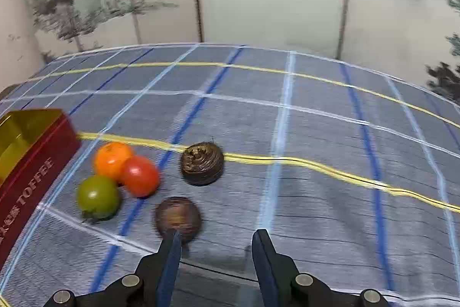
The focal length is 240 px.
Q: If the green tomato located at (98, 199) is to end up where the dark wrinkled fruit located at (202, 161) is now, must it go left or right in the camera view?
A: Right.
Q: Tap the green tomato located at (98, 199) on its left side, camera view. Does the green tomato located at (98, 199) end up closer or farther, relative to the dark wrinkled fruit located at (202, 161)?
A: Closer.
